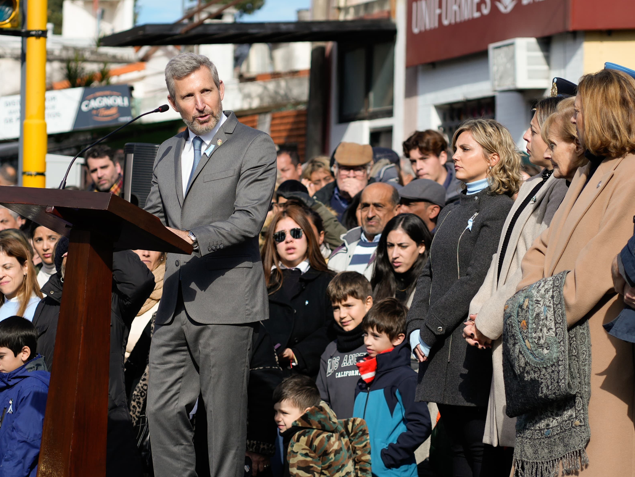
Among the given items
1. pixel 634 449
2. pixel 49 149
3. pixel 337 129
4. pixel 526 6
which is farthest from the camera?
pixel 49 149

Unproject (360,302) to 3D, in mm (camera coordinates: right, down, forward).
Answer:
(282, 414, 6387)

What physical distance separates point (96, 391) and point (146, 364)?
2261 millimetres

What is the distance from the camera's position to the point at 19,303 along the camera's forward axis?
685cm

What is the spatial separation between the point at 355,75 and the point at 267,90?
18.3 feet

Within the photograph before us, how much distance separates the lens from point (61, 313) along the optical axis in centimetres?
421

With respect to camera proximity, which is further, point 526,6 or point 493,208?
point 526,6

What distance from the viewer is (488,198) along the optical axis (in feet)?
17.1

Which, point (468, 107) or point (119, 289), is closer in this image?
point (119, 289)

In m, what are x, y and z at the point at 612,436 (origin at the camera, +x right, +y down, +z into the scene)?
(1.14, 0.77, 3.79)

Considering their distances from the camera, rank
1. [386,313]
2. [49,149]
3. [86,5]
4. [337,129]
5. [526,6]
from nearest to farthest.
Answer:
[386,313] → [526,6] → [337,129] → [49,149] → [86,5]

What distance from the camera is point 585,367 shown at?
152 inches

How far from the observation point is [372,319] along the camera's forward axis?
605cm

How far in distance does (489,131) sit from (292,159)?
6481 mm

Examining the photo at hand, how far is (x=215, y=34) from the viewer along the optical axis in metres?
15.0

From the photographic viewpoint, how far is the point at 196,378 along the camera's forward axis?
492cm

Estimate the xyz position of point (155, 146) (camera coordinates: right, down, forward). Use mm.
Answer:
(-1251, -713, 7555)

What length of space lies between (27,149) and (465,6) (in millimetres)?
7716

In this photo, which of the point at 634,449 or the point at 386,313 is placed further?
the point at 386,313

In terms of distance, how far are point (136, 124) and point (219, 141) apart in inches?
742

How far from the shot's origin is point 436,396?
4.95 metres

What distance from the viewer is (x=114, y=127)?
23675mm

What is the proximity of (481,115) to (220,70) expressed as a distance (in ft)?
37.7
